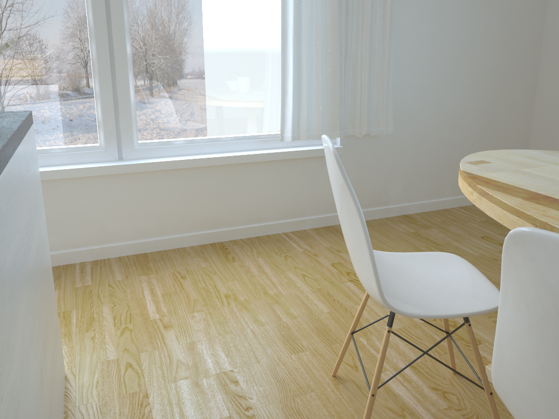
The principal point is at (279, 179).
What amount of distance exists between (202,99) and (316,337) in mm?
1543

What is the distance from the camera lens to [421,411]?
5.12ft

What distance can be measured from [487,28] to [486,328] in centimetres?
224

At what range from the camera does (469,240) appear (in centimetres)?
300

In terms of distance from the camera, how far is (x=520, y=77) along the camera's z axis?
3.61m

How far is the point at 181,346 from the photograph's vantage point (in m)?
1.91

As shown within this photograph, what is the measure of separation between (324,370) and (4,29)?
86.2 inches

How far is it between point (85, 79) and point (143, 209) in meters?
0.78

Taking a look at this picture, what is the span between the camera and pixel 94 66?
2568 mm

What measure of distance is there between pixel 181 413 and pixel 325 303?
89 cm

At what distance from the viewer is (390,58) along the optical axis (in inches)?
121

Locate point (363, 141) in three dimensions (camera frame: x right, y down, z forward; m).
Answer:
(0.56, -0.25, 3.22)

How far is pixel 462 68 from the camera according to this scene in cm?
339

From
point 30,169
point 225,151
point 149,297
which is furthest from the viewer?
point 225,151

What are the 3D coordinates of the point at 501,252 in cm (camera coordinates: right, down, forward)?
(130, 43, 282)

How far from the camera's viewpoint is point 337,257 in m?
2.76

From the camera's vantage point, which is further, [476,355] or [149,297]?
[149,297]

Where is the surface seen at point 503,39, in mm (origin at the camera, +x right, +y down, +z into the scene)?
(1609, -1006, 3470)

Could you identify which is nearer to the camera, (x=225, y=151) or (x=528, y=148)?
(x=225, y=151)

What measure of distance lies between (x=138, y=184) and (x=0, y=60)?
36.2 inches

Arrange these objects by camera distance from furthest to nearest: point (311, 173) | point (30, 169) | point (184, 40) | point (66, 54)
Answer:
1. point (311, 173)
2. point (184, 40)
3. point (66, 54)
4. point (30, 169)

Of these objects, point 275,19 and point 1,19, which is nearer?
point 1,19

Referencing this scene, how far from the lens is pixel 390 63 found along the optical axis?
121 inches
